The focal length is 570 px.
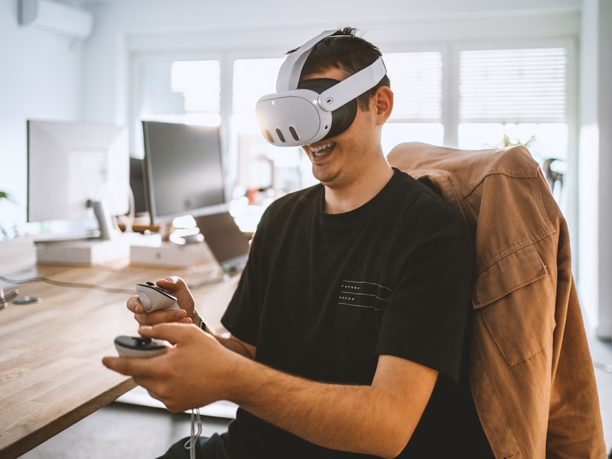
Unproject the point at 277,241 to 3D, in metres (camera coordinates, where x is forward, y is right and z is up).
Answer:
(1.28, -0.06, -0.03)

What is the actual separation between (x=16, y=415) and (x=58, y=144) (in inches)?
61.7

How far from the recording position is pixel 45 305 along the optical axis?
1805 mm

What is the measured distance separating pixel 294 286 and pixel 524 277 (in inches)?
17.8

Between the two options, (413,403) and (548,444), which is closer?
(413,403)

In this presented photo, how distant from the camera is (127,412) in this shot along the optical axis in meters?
2.93

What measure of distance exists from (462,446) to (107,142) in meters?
2.10

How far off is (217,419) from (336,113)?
195 centimetres

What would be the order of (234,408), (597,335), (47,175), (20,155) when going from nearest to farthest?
(47,175) < (234,408) < (597,335) < (20,155)

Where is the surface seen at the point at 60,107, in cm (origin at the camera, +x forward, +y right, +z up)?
(676, -290, 145)

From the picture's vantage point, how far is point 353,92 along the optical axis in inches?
45.0

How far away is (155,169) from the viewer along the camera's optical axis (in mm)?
2211

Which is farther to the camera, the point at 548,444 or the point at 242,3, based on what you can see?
the point at 242,3

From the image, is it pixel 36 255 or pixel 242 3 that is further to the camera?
pixel 242 3

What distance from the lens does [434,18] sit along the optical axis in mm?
6116

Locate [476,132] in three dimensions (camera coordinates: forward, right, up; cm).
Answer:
(637, 191, 108)

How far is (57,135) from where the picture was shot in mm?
2327

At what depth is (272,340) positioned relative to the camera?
1197 mm

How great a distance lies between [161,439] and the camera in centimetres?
265

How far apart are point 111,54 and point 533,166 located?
270 inches

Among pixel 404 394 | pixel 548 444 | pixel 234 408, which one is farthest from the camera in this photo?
pixel 234 408

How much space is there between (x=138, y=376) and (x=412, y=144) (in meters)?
0.94

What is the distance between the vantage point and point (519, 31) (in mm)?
5995
